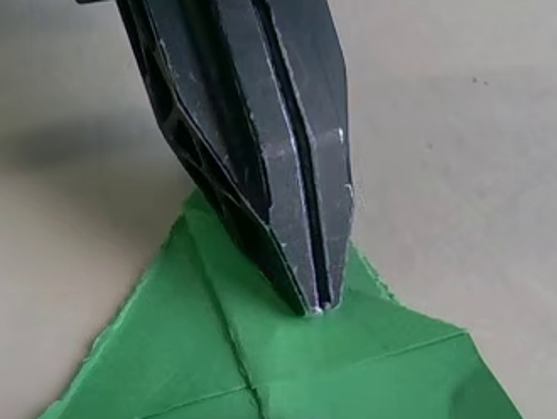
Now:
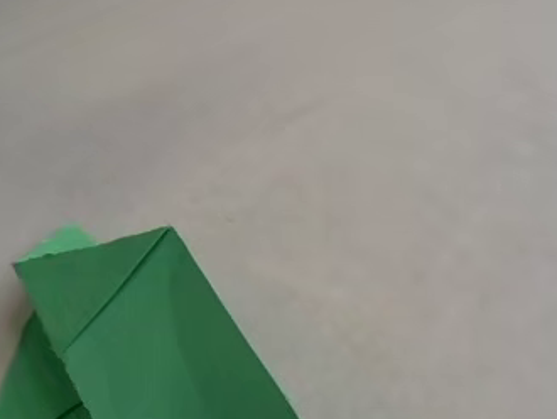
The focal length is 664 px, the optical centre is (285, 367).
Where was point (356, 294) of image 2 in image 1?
out of view
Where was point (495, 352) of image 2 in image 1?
out of view
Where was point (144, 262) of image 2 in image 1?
moved
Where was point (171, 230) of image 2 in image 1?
moved
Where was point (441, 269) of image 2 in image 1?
out of view
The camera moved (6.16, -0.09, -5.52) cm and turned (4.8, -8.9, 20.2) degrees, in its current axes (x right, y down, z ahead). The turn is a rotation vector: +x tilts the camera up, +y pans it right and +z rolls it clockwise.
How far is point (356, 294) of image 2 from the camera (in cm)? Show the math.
In image 1: out of view, so can't triangulate
Depth ≈ 15.9 cm
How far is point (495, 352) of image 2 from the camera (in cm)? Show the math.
In image 1: out of view, so can't triangulate
Depth ≈ 14.1 cm
